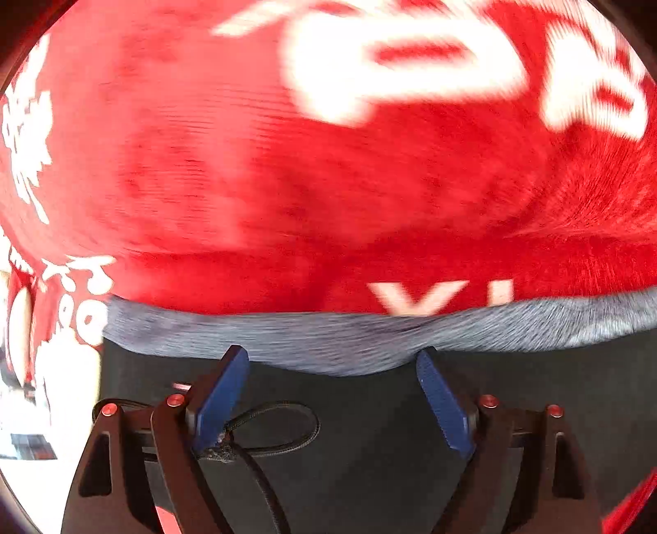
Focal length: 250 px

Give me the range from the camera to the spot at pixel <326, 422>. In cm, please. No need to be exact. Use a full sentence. The distance between the lens and the spot at pixel <326, 422> is 11cm.
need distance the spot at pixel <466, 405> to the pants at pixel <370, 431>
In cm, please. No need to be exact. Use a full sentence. Between the spot at pixel <466, 405> and the pants at pixel <370, 431>, the distance is 7cm.
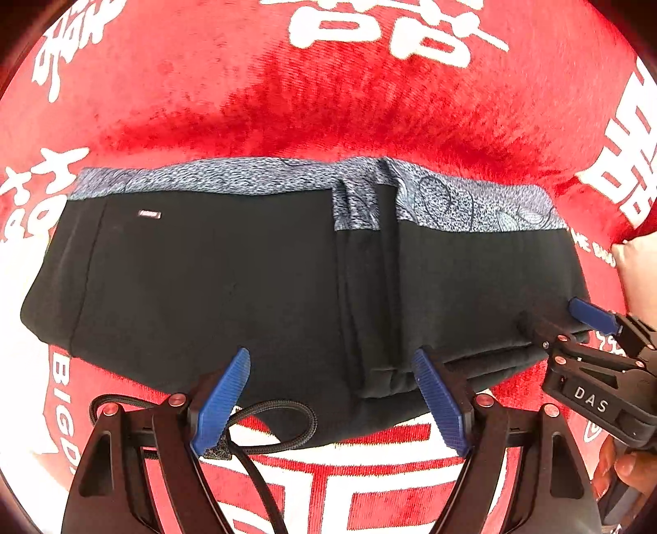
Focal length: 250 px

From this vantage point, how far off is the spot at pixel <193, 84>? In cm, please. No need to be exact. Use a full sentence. Seen from the camera, the spot at pixel <193, 84> lies at a depth of 16cm.
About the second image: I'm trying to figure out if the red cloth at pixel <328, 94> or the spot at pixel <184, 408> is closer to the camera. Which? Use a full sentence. Depth-wise, of the red cloth at pixel <328, 94> and the spot at pixel <184, 408>, the nearer is the spot at pixel <184, 408>.
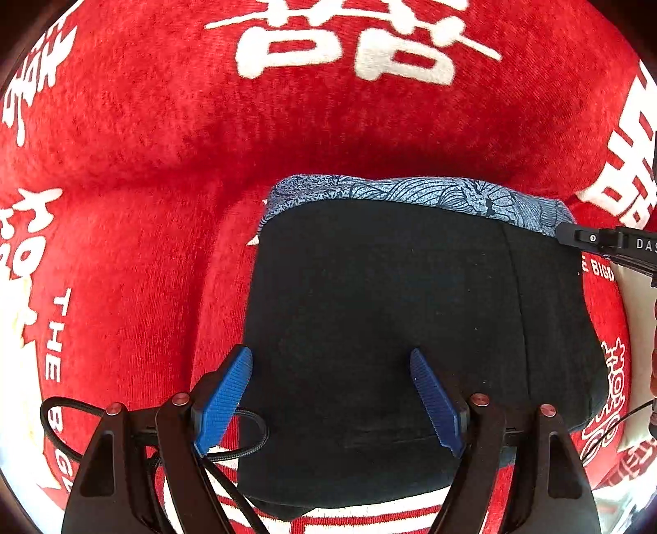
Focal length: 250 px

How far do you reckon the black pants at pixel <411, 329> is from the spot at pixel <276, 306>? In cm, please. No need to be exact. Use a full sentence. A straight line from the black pants at pixel <411, 329> to the spot at pixel <276, 306> would be 7cm long.
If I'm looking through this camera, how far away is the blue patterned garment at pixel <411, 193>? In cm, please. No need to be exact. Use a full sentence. Along the camera's viewing axis, the blue patterned garment at pixel <411, 193> is 15cm out.
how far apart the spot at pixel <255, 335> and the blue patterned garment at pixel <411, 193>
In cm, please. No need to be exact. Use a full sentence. The 3D distance between the spot at pixel <255, 335> and the blue patterned garment at pixel <411, 193> comes to 12cm.
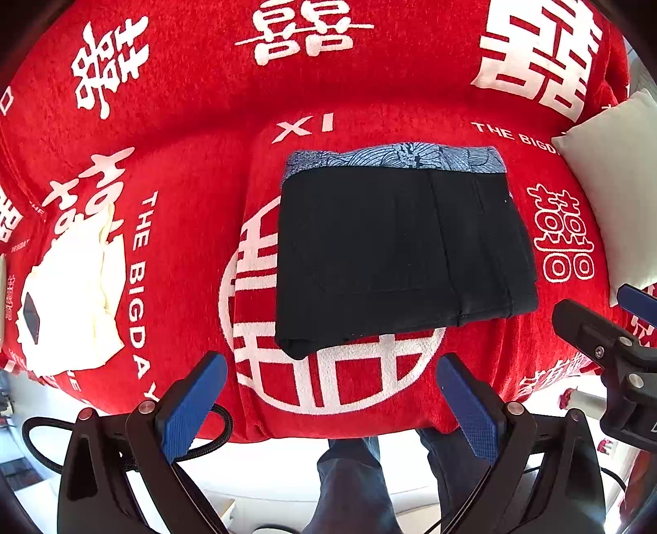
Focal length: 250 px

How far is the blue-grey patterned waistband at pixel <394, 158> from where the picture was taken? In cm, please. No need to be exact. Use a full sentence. From the lens, the blue-grey patterned waistband at pixel <394, 158> is about 24cm away.
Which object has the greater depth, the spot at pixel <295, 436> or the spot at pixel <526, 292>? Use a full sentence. Of the pair the spot at pixel <295, 436> and the spot at pixel <526, 292>, the one farther out is the spot at pixel <295, 436>.
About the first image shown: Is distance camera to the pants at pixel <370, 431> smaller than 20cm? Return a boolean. True
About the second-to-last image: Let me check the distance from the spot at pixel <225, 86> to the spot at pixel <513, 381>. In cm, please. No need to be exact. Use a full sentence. The distance separating the spot at pixel <225, 86> and the spot at pixel <513, 381> is roughly 26cm.
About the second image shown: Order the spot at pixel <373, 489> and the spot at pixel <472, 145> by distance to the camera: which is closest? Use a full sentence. Of the two, the spot at pixel <373, 489> and the spot at pixel <472, 145>, the one nearest the camera is the spot at pixel <373, 489>.
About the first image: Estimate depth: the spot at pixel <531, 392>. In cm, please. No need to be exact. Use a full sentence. The spot at pixel <531, 392> is at a depth of 9cm.
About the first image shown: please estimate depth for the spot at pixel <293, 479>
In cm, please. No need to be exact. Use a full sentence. From where the picture was taken, the spot at pixel <293, 479> is about 12cm away.
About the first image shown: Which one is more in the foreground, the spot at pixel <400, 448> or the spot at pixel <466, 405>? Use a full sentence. Between the spot at pixel <400, 448> and the spot at pixel <466, 405>, the one that comes first in depth is the spot at pixel <466, 405>.
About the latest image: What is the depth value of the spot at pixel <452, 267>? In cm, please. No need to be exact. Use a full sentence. The depth of the spot at pixel <452, 267> is 22cm.
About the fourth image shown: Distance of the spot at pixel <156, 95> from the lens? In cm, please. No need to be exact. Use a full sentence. The camera is separated from the spot at pixel <156, 95> by 26cm.
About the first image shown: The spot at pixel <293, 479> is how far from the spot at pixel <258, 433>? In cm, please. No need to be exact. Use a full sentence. Going straight from the spot at pixel <258, 433> to the spot at pixel <293, 479> covers 4cm.
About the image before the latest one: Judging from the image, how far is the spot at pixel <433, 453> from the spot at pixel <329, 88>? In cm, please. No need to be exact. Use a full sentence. distance from the spot at pixel <433, 453> to the spot at pixel <329, 88> is roughly 22cm
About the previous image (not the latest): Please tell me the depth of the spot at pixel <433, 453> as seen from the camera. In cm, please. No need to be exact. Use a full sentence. Along the camera's viewing axis, the spot at pixel <433, 453> is 10cm out.
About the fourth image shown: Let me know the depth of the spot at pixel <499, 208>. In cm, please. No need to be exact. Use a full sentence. The depth of the spot at pixel <499, 208> is 22cm.
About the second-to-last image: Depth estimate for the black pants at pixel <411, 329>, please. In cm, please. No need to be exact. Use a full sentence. The distance between the lens and the black pants at pixel <411, 329> is 12cm.
